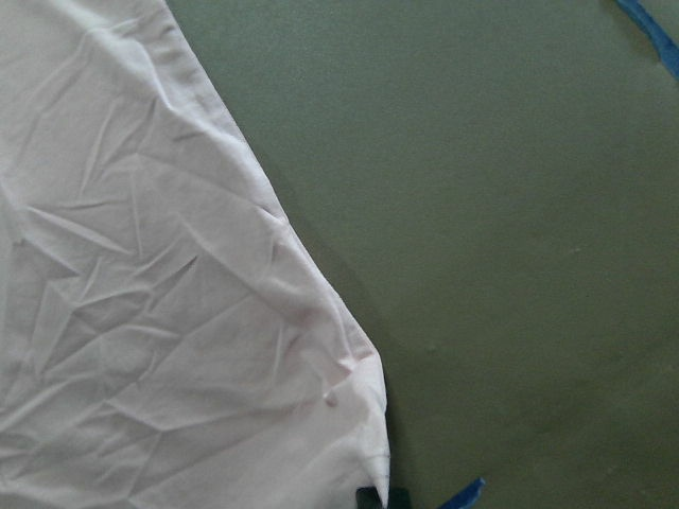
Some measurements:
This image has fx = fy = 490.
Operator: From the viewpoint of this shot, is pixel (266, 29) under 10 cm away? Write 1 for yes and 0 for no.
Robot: 0
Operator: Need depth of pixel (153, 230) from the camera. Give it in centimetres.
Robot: 22.2 cm
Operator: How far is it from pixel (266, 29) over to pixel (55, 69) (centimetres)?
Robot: 10.3 cm
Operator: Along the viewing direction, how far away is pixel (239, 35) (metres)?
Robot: 0.230 m
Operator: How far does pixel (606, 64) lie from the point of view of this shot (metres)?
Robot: 0.220 m
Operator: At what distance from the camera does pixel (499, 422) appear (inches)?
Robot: 8.1 in
